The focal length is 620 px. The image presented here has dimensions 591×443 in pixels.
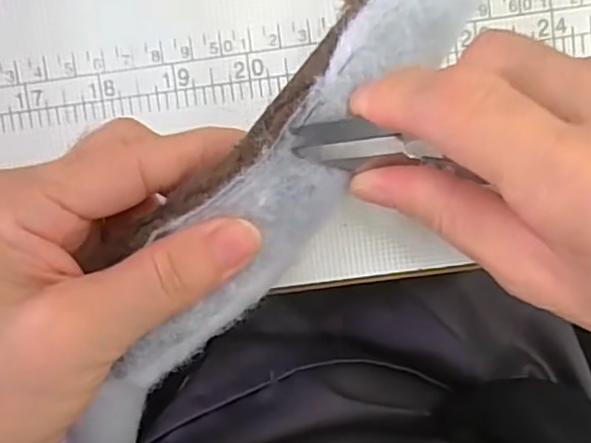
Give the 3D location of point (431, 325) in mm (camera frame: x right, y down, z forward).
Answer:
(78, 63, 364)

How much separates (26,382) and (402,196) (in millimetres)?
109

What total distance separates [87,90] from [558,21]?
0.526ft

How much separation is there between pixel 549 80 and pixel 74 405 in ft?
0.459

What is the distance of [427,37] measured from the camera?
192mm

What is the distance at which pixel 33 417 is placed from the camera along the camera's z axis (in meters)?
0.148

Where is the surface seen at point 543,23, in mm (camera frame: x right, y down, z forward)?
(82, -64, 222)

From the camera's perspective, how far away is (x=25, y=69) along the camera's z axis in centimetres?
21.6

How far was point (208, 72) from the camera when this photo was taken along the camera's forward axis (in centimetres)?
21.8

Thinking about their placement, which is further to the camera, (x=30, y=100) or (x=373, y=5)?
(x=30, y=100)

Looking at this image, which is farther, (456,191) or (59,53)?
(59,53)

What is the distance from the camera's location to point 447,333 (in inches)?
14.28

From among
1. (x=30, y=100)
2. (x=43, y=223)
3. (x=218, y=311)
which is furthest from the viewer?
(x=30, y=100)

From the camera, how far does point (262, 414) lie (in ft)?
1.071

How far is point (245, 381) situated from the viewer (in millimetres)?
351

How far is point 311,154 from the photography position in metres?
0.179

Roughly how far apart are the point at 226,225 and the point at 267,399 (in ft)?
0.622

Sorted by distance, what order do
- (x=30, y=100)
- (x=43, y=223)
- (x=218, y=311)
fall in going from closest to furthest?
(x=43, y=223)
(x=218, y=311)
(x=30, y=100)

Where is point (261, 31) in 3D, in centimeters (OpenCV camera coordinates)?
(-1.2, -6.3, 21.9)

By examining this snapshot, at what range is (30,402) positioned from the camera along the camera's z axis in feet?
0.479

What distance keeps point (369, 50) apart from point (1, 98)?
0.126 meters

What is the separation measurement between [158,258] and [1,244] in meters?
0.038
